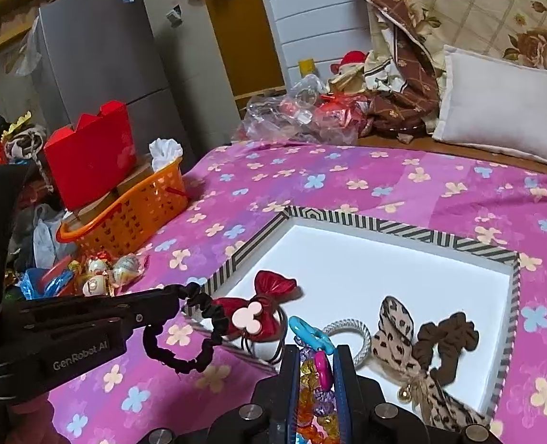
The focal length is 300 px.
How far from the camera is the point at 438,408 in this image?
0.535 ft

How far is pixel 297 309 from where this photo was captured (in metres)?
0.32

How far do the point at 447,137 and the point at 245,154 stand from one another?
1.916 ft

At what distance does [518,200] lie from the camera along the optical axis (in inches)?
13.96

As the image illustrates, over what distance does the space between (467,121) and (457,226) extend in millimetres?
511

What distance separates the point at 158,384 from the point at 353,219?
12.64 inches

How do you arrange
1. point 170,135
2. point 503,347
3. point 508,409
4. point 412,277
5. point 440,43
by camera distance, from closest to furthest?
point 508,409 → point 503,347 → point 412,277 → point 440,43 → point 170,135

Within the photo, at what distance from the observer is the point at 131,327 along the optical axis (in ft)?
0.49

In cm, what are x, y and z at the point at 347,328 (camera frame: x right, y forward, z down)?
(7.4, 27.3, 10.5)

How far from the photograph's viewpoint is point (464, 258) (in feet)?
0.97

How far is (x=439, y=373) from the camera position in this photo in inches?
7.28

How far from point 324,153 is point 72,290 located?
2.101 ft

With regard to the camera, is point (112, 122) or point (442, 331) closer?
point (442, 331)

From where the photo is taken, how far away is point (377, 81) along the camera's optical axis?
0.84 metres

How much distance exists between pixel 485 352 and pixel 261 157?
2.391 ft

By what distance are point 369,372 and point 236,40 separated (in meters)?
1.48

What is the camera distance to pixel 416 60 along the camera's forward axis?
0.75 m

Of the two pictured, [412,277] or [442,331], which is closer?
[442,331]

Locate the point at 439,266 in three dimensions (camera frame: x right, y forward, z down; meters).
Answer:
(0.194, 0.305, 0.047)

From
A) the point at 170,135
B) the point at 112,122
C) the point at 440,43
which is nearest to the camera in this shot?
the point at 112,122

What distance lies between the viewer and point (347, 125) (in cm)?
84.6

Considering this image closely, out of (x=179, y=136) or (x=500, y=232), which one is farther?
(x=179, y=136)

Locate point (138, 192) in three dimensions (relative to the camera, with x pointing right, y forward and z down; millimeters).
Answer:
(-281, 570, -70)
